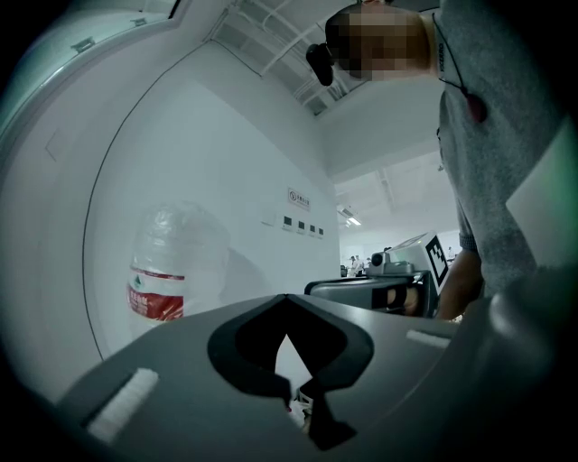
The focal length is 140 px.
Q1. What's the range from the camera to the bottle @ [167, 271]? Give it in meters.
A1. The bottle @ [167, 271] sits about 0.216 m away.

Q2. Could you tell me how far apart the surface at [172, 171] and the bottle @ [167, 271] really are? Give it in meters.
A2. The distance is about 0.418 m.

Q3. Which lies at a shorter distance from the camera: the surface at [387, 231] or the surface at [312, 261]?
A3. Closer: the surface at [312, 261]

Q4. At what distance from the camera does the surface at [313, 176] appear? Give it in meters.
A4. It's about 1.177 m away.

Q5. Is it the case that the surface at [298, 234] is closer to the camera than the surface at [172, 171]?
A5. no

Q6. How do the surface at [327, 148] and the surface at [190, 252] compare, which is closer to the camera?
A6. The closer one is the surface at [190, 252].

